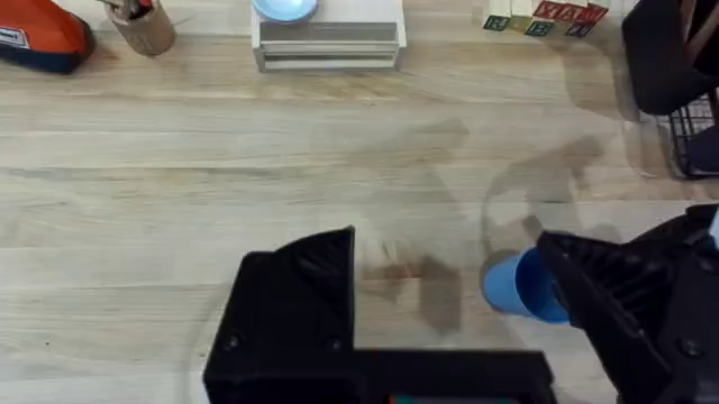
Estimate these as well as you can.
1. Roughly how far is the point at x=321, y=16 from the point at x=42, y=275 in the actual scene?
1. 17.0 inches
2. 10.0 inches
1. 17.0 inches
2. If you stretched a string from the point at x=713, y=86 straight to the point at x=655, y=171, how long would it be?
1. 5.0 inches
2. 7.7 inches
3. 11.9 inches
1. 5.0 inches
3. Figure out whether the point at x=613, y=30 or the point at x=120, y=220 is nearer the camera.
1. the point at x=613, y=30
2. the point at x=120, y=220
2. the point at x=120, y=220
4. need distance the point at x=120, y=220 to the point at x=613, y=30
1. 28.1 inches
2. 18.8 inches
1. 28.1 inches
